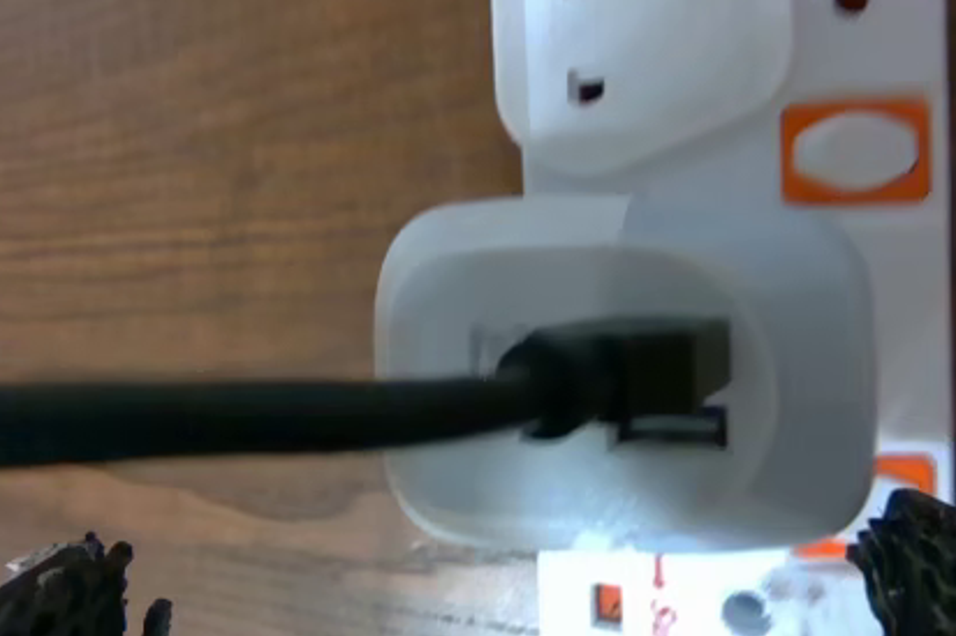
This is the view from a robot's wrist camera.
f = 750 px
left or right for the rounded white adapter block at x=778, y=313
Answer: Right
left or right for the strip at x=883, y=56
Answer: Right
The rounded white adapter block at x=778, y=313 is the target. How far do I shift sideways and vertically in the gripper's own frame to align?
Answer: Right by 3.6 centimetres, then up by 3.4 centimetres
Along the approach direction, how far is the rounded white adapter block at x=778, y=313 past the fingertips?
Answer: 0.8 centimetres
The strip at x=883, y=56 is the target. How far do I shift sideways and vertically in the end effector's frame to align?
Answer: Right by 6.2 centimetres, then up by 5.9 centimetres
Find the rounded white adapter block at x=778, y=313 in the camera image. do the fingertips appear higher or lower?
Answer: Lower
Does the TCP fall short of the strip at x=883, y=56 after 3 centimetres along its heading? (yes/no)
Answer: Yes
